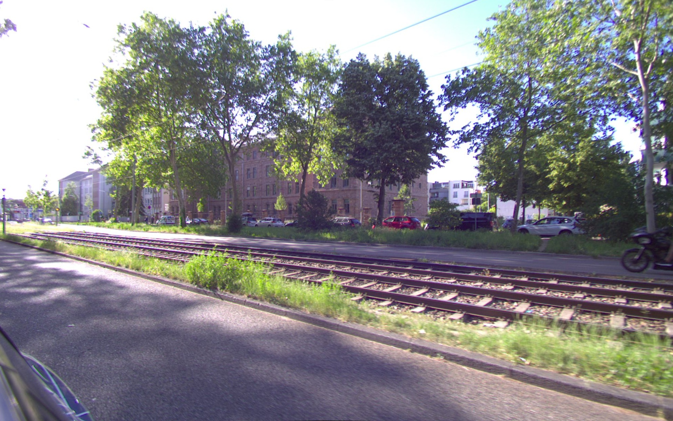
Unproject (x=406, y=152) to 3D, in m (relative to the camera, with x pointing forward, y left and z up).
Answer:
(27.43, -5.93, 4.32)

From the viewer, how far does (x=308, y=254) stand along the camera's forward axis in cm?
1519

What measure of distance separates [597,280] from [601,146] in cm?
2740

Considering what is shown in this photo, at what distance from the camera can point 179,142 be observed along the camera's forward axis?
1511 inches

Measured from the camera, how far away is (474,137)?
2151cm

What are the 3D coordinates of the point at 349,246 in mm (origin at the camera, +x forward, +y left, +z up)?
(22007, -1184, -2246)

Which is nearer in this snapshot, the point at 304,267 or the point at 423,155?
the point at 304,267

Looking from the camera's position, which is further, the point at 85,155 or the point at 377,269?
the point at 85,155

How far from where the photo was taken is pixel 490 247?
55.4ft

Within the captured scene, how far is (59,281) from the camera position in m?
8.76

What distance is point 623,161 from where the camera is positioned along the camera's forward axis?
97.3 ft

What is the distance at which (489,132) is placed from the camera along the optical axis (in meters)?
21.1

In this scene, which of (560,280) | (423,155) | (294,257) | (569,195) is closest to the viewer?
(560,280)

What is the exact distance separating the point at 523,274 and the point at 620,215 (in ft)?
39.5

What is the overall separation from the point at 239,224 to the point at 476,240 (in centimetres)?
2100

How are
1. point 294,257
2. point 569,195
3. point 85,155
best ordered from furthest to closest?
point 85,155
point 569,195
point 294,257

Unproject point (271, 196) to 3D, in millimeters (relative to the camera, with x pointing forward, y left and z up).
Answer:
(69308, 11889, 2528)

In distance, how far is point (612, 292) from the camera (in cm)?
761

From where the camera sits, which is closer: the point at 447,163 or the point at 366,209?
the point at 447,163

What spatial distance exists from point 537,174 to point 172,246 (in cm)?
3119

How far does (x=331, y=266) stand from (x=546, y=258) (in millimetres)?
10048

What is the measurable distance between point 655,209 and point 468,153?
33.4ft

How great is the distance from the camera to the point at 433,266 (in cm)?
1148
